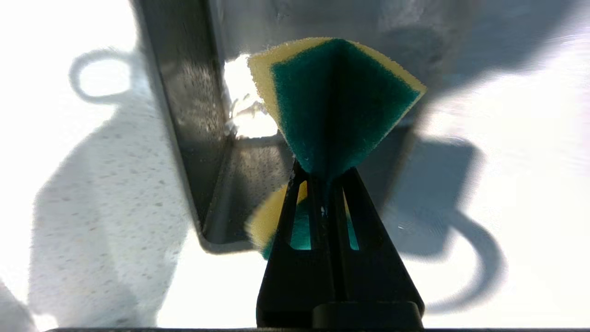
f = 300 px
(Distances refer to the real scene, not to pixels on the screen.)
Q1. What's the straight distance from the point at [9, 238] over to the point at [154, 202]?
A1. ~11.6 cm

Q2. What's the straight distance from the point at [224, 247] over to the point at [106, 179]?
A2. ~10.9 cm

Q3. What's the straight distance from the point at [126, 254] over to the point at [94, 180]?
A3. ~7.1 cm

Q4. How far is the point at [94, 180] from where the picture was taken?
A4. ~22.8 cm

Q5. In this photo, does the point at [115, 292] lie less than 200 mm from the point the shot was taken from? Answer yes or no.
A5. No

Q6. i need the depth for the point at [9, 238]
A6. ~23.6 cm

